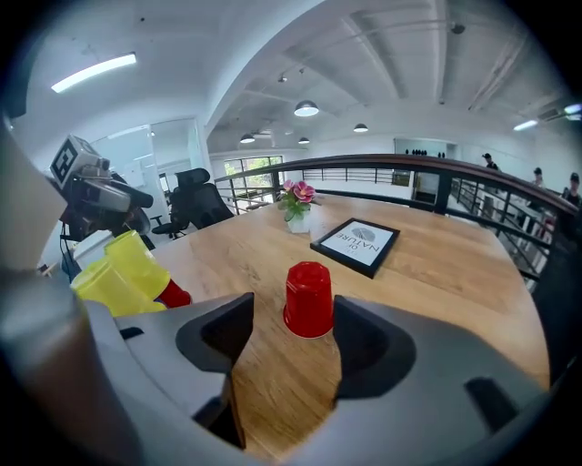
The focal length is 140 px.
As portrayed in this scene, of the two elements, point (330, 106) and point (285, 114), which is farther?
point (285, 114)

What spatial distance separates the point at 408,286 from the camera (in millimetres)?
182

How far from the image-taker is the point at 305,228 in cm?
38.3

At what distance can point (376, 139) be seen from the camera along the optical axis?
166.42 inches

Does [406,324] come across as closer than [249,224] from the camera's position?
Yes

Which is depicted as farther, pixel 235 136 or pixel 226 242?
pixel 235 136

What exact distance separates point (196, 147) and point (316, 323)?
3.448 meters

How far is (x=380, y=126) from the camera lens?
151.11 inches

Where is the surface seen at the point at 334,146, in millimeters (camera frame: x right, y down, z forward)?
(1724, -3572, 5283)

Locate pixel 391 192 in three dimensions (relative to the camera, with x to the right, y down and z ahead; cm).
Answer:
(337.8, -129.8, 411.0)

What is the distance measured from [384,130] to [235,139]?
5609mm

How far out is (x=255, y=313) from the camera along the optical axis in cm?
18.1

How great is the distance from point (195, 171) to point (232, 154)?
182.46 inches

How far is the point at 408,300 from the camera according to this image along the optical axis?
0.522ft

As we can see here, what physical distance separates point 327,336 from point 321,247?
18.7cm

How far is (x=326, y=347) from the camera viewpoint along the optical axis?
0.130 m

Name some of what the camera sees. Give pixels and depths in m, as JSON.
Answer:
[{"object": "cup", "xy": [308, 299], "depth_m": 0.126}]

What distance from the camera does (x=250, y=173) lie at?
1.591 m
